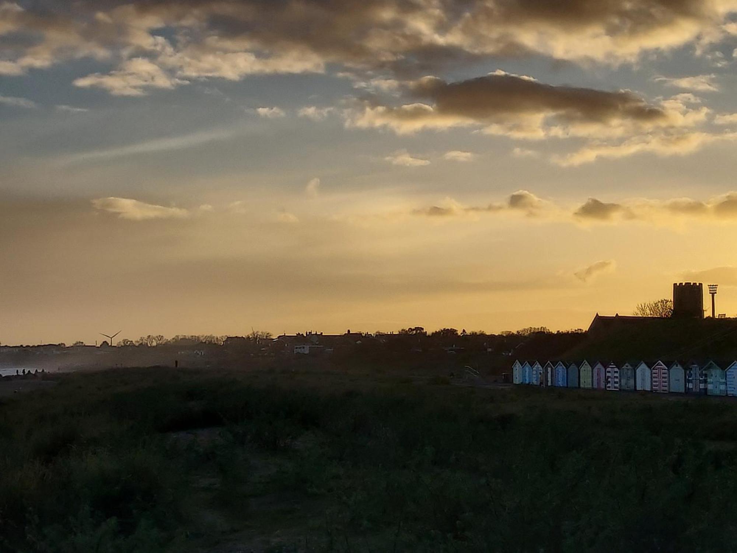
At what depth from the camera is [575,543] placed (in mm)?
7504

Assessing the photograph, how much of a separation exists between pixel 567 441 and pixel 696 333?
56708 millimetres

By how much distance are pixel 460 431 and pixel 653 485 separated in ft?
34.9

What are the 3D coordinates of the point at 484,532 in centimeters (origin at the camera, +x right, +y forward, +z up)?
(111, 816, -246)

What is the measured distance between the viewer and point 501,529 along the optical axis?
26.4 ft

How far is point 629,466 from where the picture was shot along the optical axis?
1016 centimetres

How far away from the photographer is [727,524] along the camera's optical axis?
8.12 metres

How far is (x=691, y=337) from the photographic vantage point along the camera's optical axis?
226ft

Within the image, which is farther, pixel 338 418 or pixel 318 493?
pixel 338 418

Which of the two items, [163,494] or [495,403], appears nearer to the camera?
[163,494]

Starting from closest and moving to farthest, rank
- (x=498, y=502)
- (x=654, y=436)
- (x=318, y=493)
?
(x=498, y=502), (x=318, y=493), (x=654, y=436)

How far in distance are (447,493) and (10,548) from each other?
16.8 ft

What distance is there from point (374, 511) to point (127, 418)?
1328 centimetres

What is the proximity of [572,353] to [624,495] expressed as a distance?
2755 inches

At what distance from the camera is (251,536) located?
11422 millimetres

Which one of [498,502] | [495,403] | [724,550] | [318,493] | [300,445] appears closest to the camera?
[724,550]

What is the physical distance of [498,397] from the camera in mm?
45531

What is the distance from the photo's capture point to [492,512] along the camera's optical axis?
8.59 m

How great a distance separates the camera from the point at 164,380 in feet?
170

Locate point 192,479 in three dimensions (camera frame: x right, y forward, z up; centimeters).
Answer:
(-316, 1530, -365)

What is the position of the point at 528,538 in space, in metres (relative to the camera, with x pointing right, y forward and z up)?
(1.49, 7.92, -2.44)

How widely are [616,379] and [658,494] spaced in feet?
192

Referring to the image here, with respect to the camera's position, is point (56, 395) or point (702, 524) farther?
point (56, 395)
